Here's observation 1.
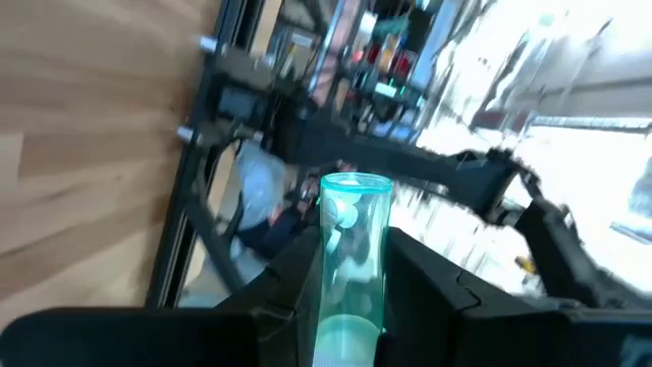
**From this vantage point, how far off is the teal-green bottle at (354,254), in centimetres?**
About 9.9 cm.

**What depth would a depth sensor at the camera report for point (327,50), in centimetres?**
About 131.9 cm.

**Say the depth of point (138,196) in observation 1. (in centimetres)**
About 35.4 cm.

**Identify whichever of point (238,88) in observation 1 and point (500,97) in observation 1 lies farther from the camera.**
Point (500,97) in observation 1.

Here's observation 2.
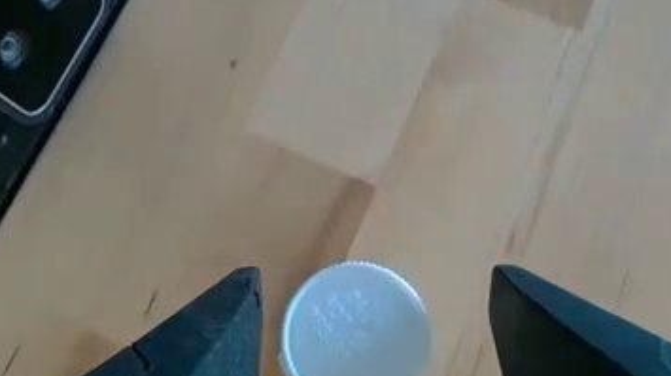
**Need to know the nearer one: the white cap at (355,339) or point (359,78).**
The white cap at (355,339).

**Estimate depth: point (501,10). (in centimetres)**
About 18.8 cm.

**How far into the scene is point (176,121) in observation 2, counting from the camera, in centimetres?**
About 18.0 cm.

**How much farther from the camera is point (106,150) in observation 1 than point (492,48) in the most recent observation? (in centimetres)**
10.0 cm.

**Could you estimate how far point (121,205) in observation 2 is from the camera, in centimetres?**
About 17.4 cm.

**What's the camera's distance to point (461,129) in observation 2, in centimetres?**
About 17.9 cm.

